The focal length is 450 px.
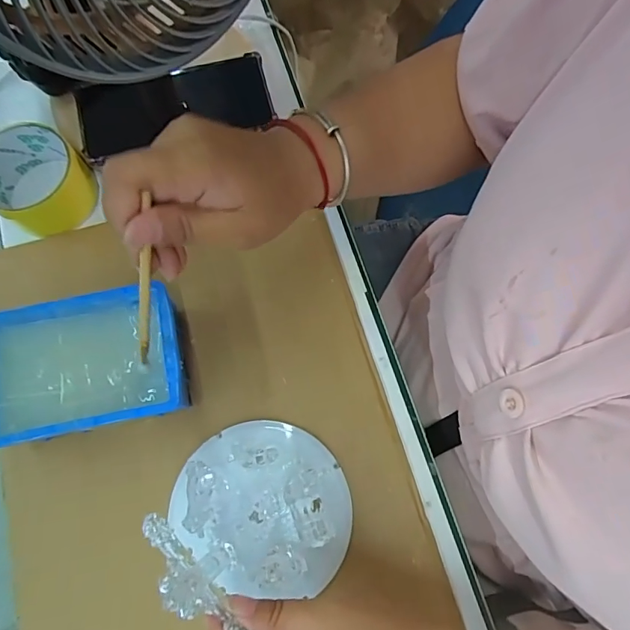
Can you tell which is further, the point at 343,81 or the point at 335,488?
the point at 343,81

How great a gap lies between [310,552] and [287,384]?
12.2 centimetres

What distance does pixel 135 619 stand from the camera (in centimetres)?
40.9

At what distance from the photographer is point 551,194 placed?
21.9 centimetres

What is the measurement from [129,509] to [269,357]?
0.854 feet

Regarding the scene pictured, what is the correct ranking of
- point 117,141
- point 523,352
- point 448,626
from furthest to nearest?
point 117,141 > point 448,626 > point 523,352

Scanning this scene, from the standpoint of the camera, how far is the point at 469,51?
295 millimetres

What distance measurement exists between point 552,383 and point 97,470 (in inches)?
17.71

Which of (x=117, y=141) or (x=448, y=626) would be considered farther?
(x=117, y=141)

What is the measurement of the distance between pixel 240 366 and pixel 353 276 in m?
0.120

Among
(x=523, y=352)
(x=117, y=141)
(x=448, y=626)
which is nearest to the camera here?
(x=523, y=352)

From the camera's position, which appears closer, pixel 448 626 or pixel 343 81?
pixel 448 626

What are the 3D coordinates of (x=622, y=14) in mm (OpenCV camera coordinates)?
(141, -137, 207)

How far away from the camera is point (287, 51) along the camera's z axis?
1.615 ft

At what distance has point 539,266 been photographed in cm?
21.5

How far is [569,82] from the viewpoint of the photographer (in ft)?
0.760

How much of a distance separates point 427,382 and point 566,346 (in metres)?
0.193

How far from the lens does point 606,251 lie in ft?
0.643

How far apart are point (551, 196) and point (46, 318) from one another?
1.092 feet

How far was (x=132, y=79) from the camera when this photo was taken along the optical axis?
0.914 ft

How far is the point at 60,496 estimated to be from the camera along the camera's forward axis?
0.442 m

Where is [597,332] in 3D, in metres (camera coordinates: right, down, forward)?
(0.126, 0.008, 0.197)

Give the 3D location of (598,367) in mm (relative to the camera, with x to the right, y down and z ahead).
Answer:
(126, 24, 195)
